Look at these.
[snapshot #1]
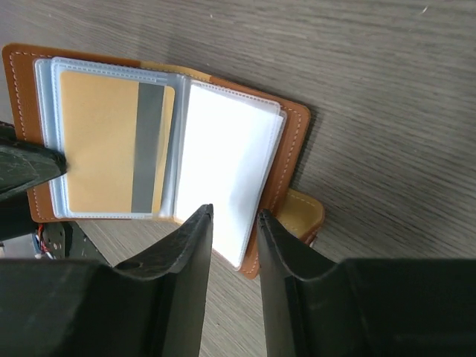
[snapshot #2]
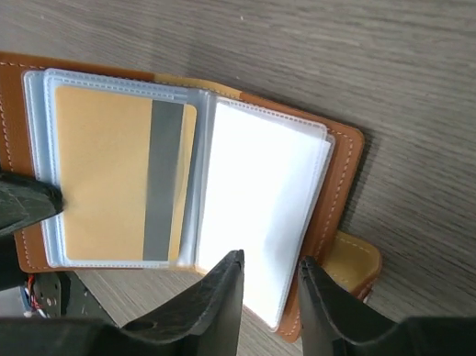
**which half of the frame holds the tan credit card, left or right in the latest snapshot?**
Left.

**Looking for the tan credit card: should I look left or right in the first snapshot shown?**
Left.

